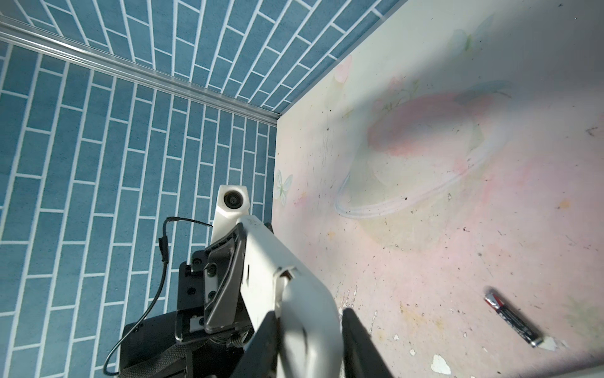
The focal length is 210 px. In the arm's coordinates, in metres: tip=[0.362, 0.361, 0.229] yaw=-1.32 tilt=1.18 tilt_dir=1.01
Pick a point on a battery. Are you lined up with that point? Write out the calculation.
Battery: at (513, 322)
Going straight down, the gripper lands at: (496, 287)
Error right in the picture ≈ 0.009 m
Error up in the picture ≈ -0.025 m
Picture right, in the arm's axes = (cos(yaw), sin(yaw)) = (cos(-1.32), sin(-1.32)) = (0.248, -0.969)
Picture up, in the arm's axes = (-sin(yaw), cos(yaw)) = (0.969, 0.248)
Move = error right × picture right + error up × picture up = 0.009 × (0.248, -0.969) + (-0.025) × (0.969, 0.248) = (-0.022, -0.015) m
Target = tip + move = (0.362, 0.361) + (-0.022, -0.015) = (0.340, 0.346) m
Length of the move = √((-0.022)² + (-0.015)²) = 0.027 m
Lined up (within 0.02 m)? 0.027 ≥ 0.02, so no
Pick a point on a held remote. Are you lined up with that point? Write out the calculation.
Held remote: at (304, 314)
Going straight down, the gripper lands at: (496, 287)
Error right in the picture ≈ 0.014 m, ignoring height (the point only appears left of the landing spot because of the viewpoint)
Error up in the picture ≈ 0.006 m, ignoring height (the point only appears below the landing spot because of the viewpoint)
Picture right, in the arm's axes = (cos(yaw), sin(yaw)) = (cos(-1.32), sin(-1.32)) = (0.248, -0.969)
Picture up, in the arm's axes = (-sin(yaw), cos(yaw)) = (0.969, 0.248)
Move = error right × picture right + error up × picture up = 0.014 × (0.248, -0.969) + 0.006 × (0.969, 0.248) = (0.009, -0.012) m
Target = tip + move = (0.362, 0.361) + (0.009, -0.012) = (0.371, 0.349) m
Length of the move = √(0.009² + (-0.012)²) = 0.015 m
Lined up (within 0.02 m)? 0.015 < 0.02, so yes
